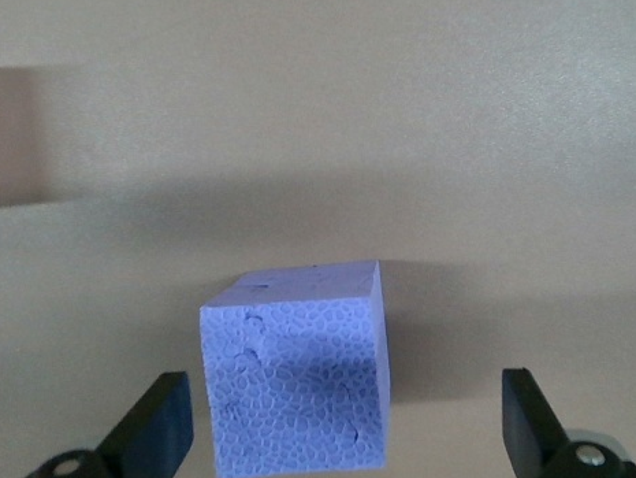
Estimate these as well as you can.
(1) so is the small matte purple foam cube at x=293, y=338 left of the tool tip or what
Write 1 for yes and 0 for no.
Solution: 1
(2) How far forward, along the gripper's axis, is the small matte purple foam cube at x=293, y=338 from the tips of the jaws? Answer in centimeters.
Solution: Close to 1.5 cm.
